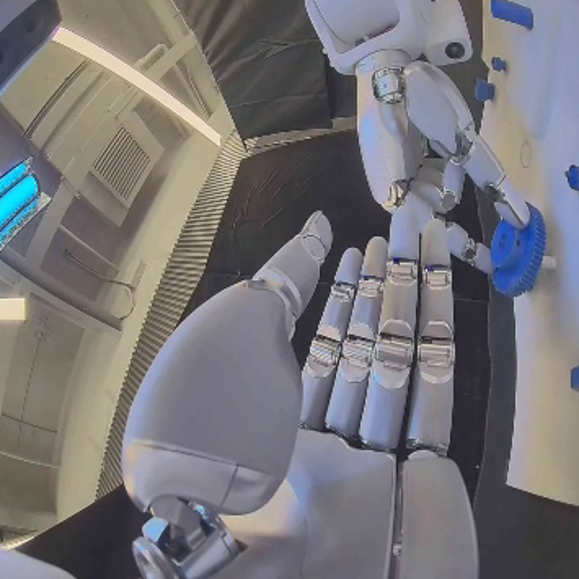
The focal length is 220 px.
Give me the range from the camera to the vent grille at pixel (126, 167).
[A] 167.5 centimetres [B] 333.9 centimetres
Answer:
[A] 167.5 centimetres
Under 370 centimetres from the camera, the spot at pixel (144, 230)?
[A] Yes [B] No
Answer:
[A] Yes
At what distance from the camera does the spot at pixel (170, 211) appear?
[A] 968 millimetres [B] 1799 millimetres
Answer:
[B] 1799 millimetres
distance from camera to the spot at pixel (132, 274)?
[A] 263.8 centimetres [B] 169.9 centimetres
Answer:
[B] 169.9 centimetres
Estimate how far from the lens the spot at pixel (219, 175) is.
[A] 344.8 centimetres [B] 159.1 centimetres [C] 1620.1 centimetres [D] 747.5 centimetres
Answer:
[B] 159.1 centimetres
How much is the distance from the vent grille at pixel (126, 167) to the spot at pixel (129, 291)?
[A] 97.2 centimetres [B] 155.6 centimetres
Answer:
[A] 97.2 centimetres
